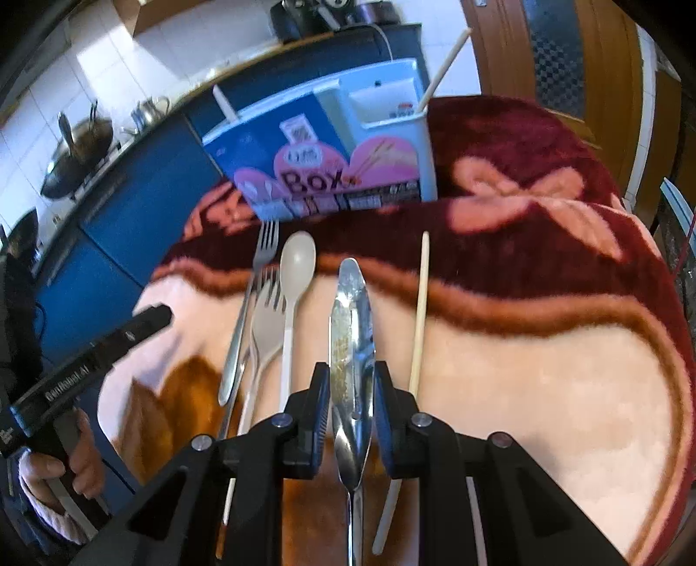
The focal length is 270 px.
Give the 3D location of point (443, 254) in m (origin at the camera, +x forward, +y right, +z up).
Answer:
(0.164, 0.061, 0.031)

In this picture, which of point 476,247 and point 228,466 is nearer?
point 228,466

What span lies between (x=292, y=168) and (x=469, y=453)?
20.9cm

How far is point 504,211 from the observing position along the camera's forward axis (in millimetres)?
164

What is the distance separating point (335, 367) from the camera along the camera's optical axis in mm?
119

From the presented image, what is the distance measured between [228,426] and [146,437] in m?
0.110

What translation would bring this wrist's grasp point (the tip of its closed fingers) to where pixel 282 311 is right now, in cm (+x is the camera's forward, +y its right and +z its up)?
(4.2, -4.5, 3.1)

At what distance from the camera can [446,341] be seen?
13.4cm

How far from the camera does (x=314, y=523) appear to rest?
100 millimetres

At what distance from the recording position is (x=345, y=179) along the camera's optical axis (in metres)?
0.192

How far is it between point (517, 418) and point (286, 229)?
0.230m

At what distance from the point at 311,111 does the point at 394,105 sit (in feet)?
0.281

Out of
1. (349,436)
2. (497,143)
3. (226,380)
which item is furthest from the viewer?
(497,143)

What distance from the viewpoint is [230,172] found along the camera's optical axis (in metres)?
0.205

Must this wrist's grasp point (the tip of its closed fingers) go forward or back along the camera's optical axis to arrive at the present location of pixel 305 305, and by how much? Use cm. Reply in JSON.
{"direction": "forward", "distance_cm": 4.8}

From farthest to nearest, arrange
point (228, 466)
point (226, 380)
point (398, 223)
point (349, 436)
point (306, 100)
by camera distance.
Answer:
point (398, 223) > point (226, 380) > point (306, 100) > point (349, 436) > point (228, 466)

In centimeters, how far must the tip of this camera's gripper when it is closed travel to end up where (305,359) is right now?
3.7

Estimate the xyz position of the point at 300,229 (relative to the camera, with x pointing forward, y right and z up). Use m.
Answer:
(0.230, -0.043, 0.065)

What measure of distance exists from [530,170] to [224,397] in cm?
32.6

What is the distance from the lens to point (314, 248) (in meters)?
0.192

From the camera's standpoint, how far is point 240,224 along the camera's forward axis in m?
0.276

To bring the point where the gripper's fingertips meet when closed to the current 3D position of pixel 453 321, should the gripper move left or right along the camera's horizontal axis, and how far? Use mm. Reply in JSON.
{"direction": "right", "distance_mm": 56}

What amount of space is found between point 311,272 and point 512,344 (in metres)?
0.135

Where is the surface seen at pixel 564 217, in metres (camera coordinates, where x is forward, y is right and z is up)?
(0.142, 0.161, 0.063)

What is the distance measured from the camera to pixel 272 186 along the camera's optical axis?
21.0cm

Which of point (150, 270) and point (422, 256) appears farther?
point (150, 270)

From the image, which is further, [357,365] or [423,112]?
[423,112]
